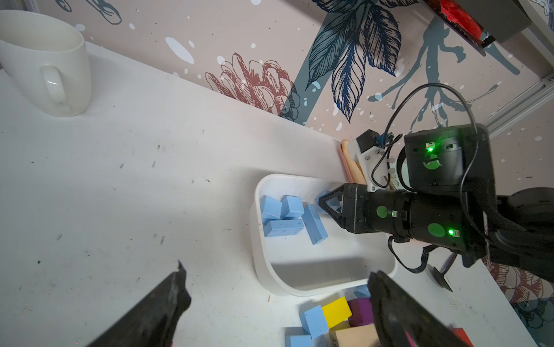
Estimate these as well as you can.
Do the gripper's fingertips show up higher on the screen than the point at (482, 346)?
Yes.
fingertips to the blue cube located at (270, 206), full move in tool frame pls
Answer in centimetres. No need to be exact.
Measured from the fingertips in the gripper's own frame, the blue cube located at (270, 206) lies 1cm left, 10cm down and 19cm forward.
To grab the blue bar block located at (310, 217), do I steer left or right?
Measured against the claw, the blue bar block located at (310, 217) lies right.
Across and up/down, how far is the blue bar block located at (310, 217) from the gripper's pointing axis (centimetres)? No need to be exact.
The sideways and vertical offset from the gripper's axis to the blue bar block located at (310, 217) is 6cm right and 14cm down.
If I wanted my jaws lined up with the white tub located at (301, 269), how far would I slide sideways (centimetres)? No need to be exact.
The side offset from the fingertips to the white tub located at (301, 269) works out to 4cm right.
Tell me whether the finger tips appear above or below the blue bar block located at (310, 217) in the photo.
The finger tips appear below the blue bar block located at (310, 217) in the photo.
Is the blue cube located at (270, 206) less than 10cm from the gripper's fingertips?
No.
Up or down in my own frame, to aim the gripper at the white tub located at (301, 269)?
For pointing at the white tub located at (301, 269), the required vertical shift in the gripper's own frame is down.
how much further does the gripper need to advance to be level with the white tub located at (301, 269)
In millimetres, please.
Ignoring sideways offset, the white tub located at (301, 269) is ahead of the fingertips along the gripper's axis by 145mm.
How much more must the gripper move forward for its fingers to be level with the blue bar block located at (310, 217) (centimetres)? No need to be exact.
Along where the gripper points, the separation between its tips and the blue bar block located at (310, 217) is 21cm.
